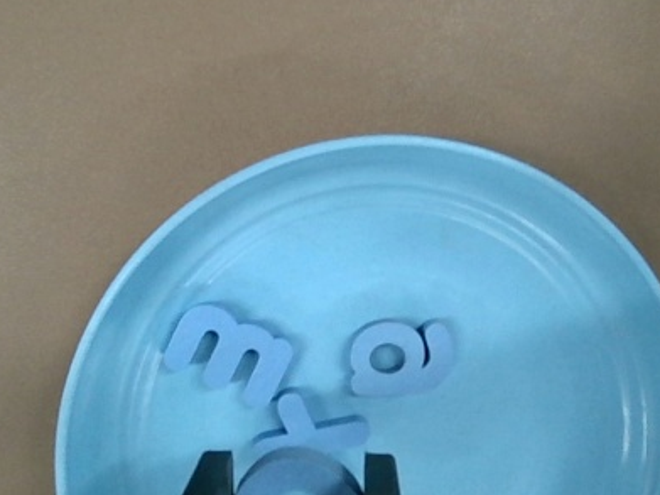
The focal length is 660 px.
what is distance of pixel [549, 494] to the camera Somewhere near 22.1 cm.
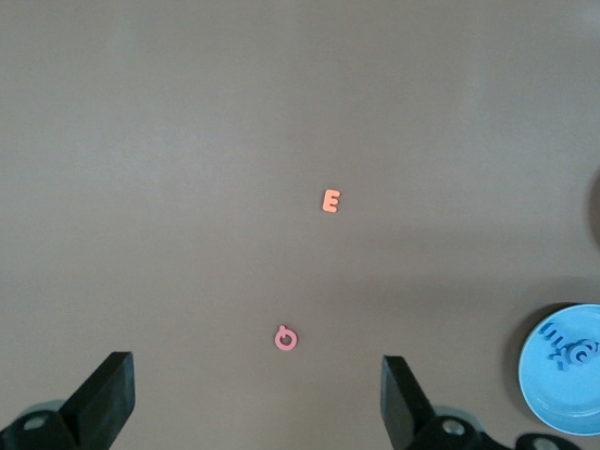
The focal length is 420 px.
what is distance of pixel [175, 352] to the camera Somewhere near 64.7 cm.
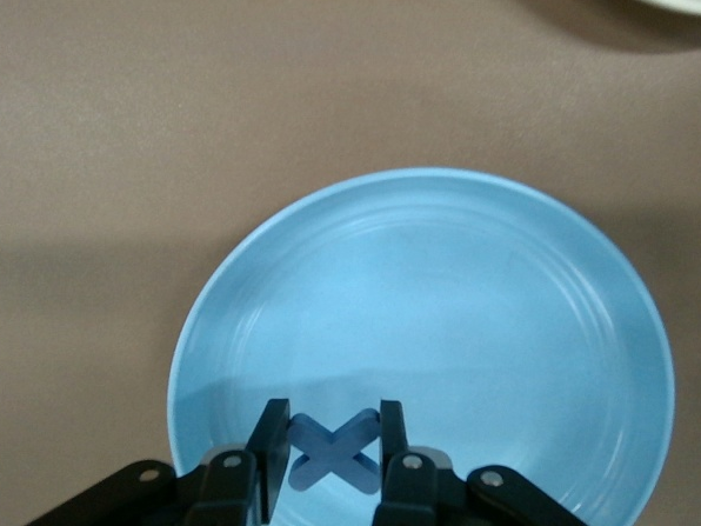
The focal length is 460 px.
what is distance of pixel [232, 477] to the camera Somewhere near 10.9 cm.
